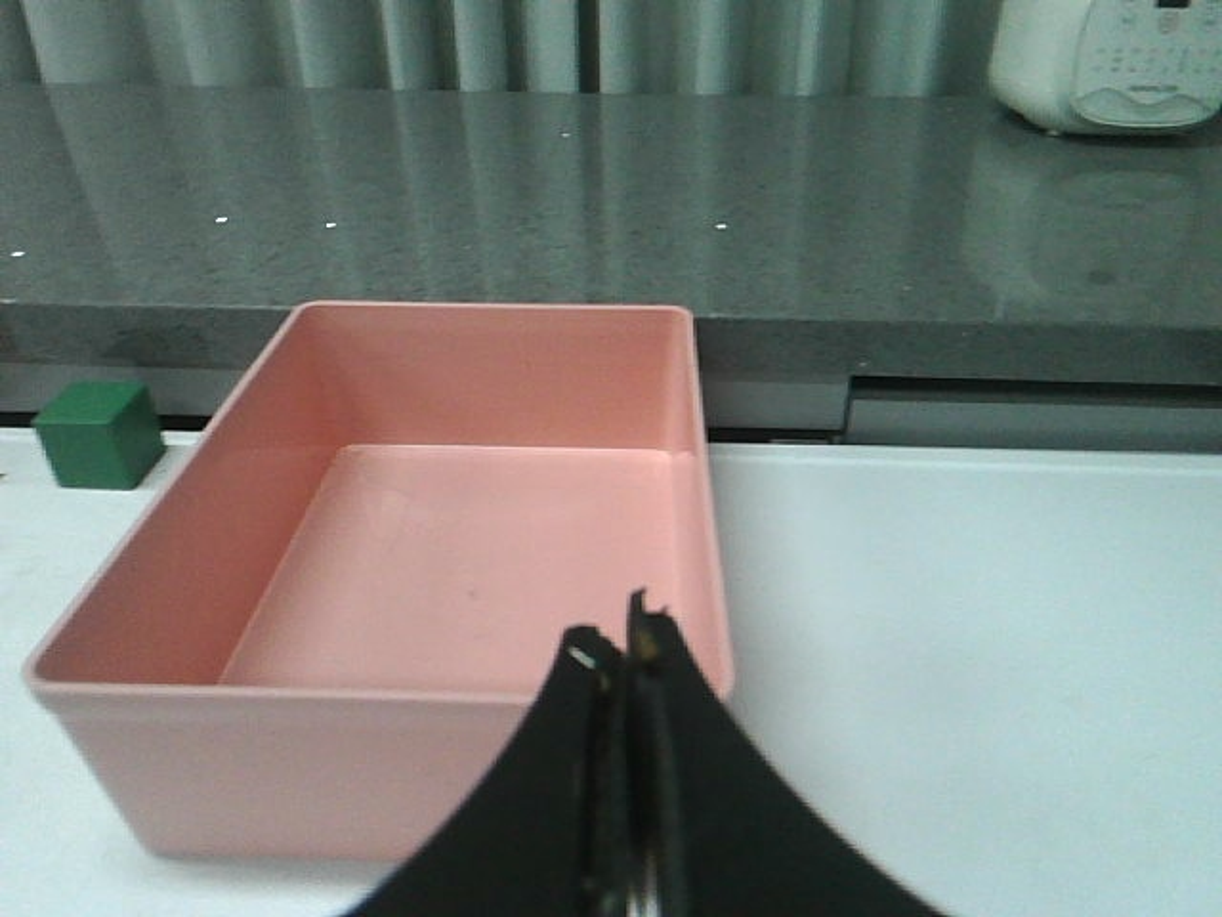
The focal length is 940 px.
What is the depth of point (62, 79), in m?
1.138
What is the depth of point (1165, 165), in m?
0.854
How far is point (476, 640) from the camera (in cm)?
46.8
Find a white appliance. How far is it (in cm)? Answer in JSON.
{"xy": [1079, 65], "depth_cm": 85.6}
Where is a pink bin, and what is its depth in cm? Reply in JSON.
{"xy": [302, 658], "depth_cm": 45.8}
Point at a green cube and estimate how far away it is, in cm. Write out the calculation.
Position in the image: (100, 430)
Endpoints: (98, 383), (98, 488)
Apparent size = 488 − 383 = 105 px
Actual size ≈ 6.5 cm
Depth = focal length × actual size / apparent size = 940 × 6.5 / 105 = 58.2 cm
